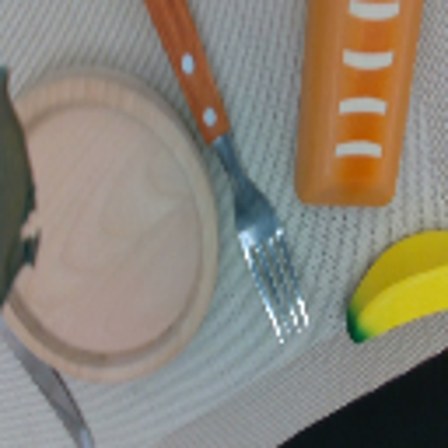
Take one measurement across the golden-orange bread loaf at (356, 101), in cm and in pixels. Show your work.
True span ≈ 4.8 cm
Edge pixels: (301, 97), (409, 105)
Span in the image = sqrt((409 - 301)^2 + (105 - 97)^2) = 108 px
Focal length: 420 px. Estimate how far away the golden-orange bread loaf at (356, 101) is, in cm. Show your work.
Depth = focal length * true span / span in the image = 420 * 4.8 / 108 = 18.7 cm
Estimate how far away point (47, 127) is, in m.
0.217
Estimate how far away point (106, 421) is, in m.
0.285
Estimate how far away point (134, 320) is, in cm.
24.5
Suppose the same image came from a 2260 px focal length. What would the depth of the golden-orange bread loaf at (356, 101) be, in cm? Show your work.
Depth = focal length * true span / span in the image = 2260 * 4.8 / 108 = 100.4 cm
